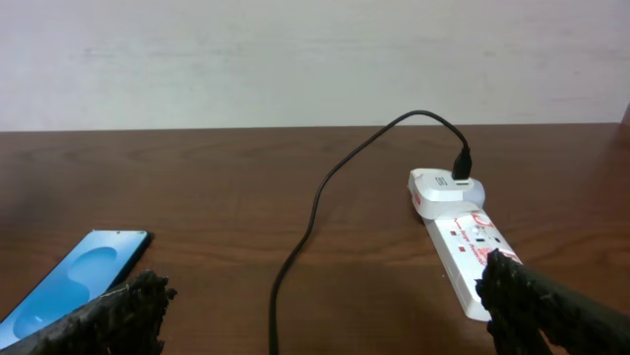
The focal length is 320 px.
which is nearer, the point at <113, 46> or the point at <587, 175> Answer: That's the point at <587, 175>.
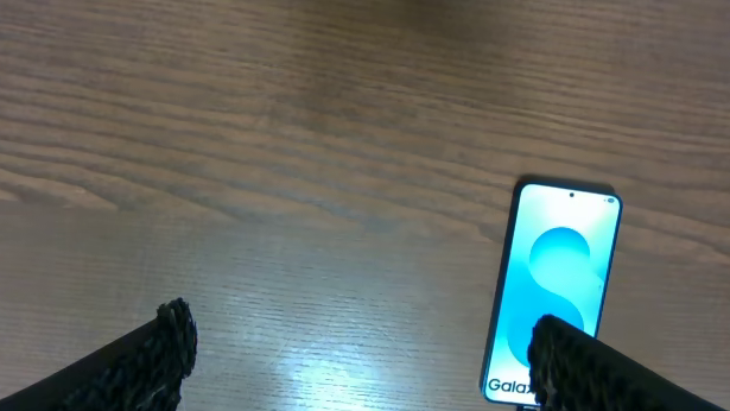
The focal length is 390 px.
which is nearer, the point at <539, 364> or the point at <209, 232> Answer: That's the point at <539, 364>.
